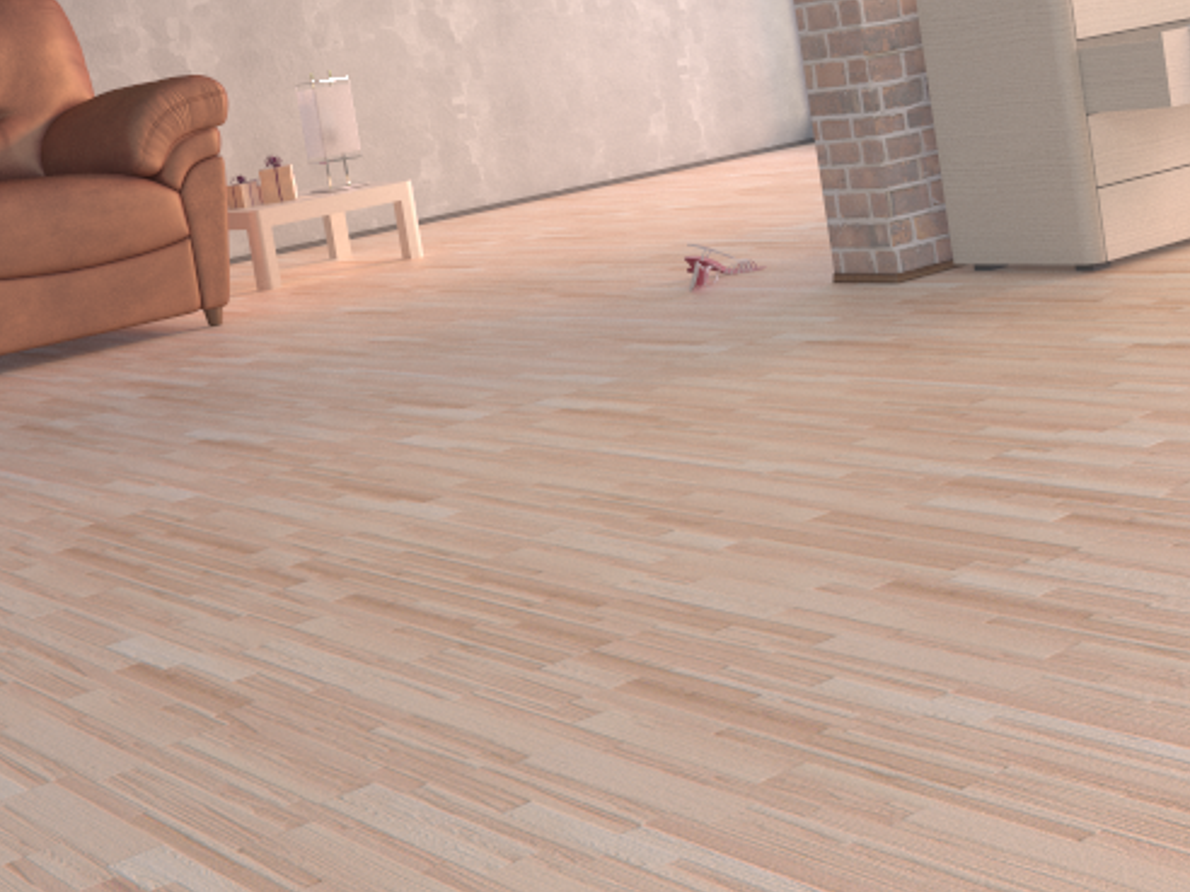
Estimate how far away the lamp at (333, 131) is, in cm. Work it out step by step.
Endpoints: (331, 76), (350, 187)
Physical span ~ 35.2 cm
Span in the image = sqrt((350 - 331)**2 + (187 - 76)**2) = 113 px
Focal length ~ 2140 px
Depth = focal length * physical span / span in the image = 2140 * 35.2 / 113 = 666.6 cm
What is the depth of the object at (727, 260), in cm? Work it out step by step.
Endpoints: (684, 256), (763, 266)
Physical span ~ 18.6 cm
Span in the image = sqrt((763 - 684)**2 + (266 - 256)**2) = 80 px
Depth = focal length * physical span / span in the image = 2140 * 18.6 / 80 = 497.6 cm
